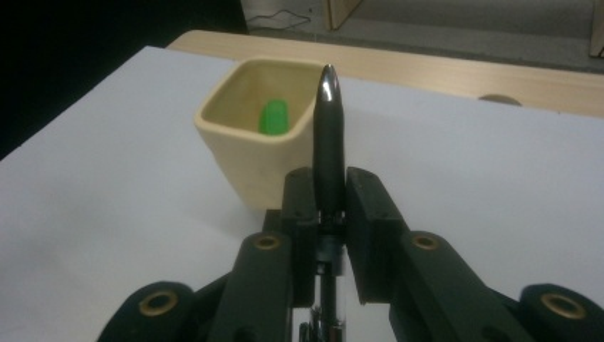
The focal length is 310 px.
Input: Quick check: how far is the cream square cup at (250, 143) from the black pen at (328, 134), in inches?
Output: Straight line: 4.1 inches.
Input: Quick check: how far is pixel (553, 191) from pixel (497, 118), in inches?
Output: Straight line: 3.5 inches.
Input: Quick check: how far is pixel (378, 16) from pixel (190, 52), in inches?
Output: Straight line: 61.2 inches.
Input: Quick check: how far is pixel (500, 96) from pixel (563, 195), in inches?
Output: Straight line: 5.9 inches.
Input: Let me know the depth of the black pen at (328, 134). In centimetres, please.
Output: Estimated at 9.2 centimetres.
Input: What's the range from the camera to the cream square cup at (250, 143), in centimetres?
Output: Estimated at 18.9 centimetres.
